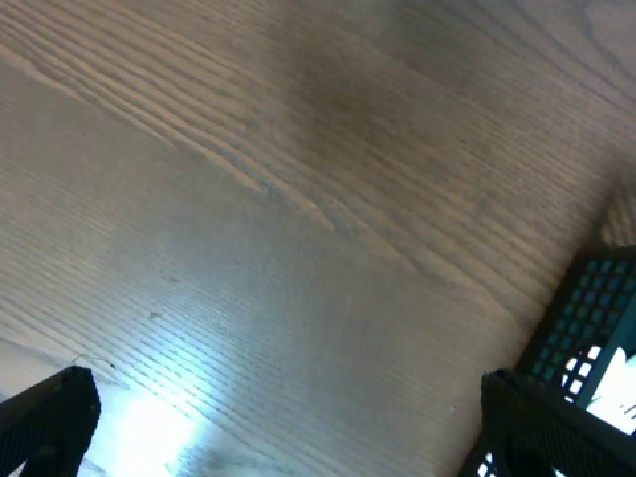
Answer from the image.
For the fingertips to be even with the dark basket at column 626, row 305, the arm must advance 14.7 cm.
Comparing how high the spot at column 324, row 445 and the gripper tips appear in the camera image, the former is lower.
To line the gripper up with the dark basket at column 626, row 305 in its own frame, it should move 21.1 cm to the right and 8.0 cm down.
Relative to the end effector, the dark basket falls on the right.
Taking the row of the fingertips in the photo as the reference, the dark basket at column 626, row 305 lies above it.
